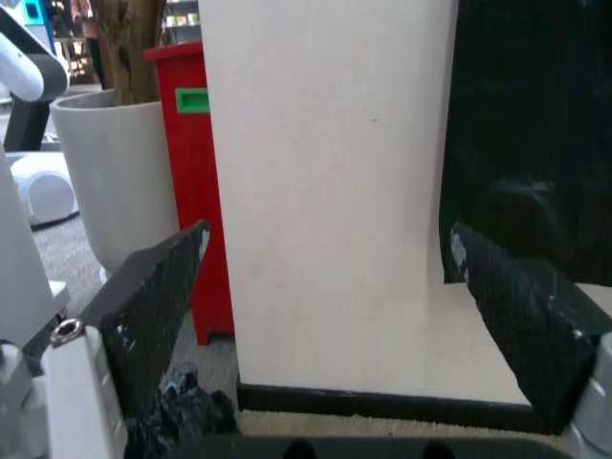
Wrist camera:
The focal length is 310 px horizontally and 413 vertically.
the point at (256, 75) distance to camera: 0.494 meters.
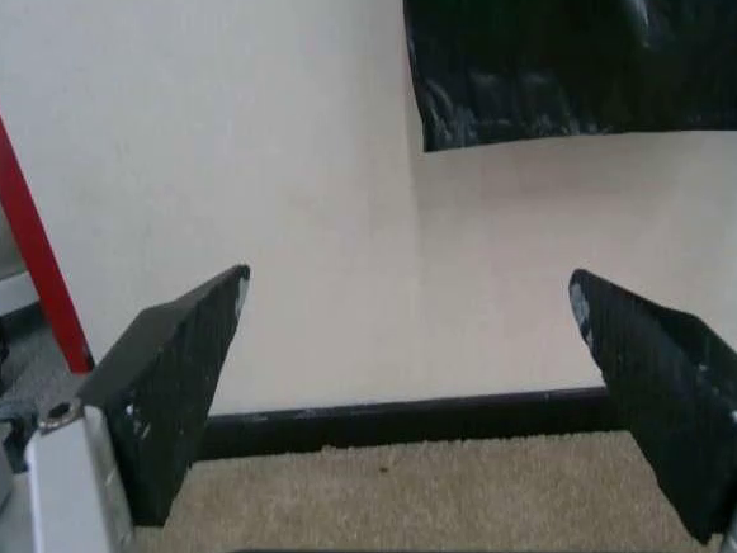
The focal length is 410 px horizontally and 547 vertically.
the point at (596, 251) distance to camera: 0.434 meters.
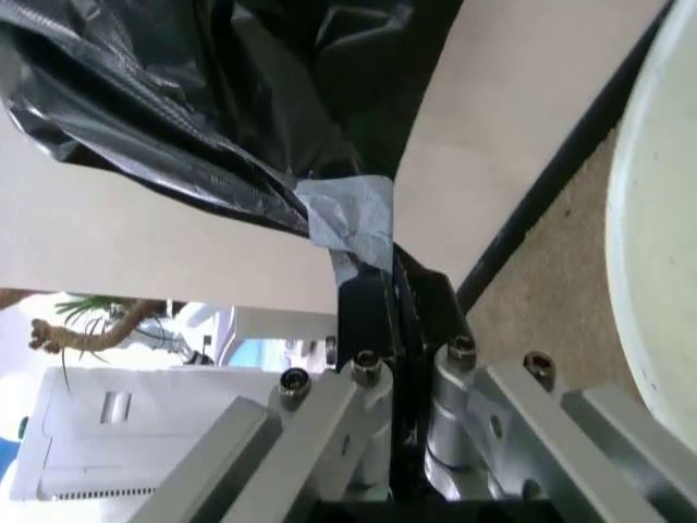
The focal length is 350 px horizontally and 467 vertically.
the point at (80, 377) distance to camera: 1.096 meters.
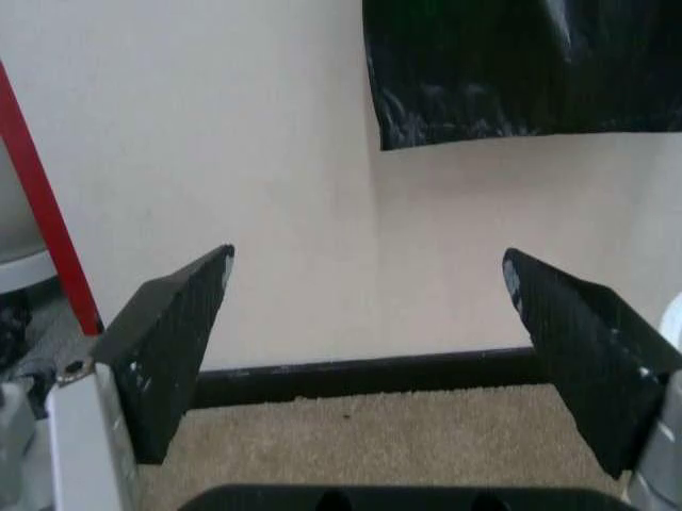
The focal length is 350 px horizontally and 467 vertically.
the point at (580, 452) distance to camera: 0.464 meters.
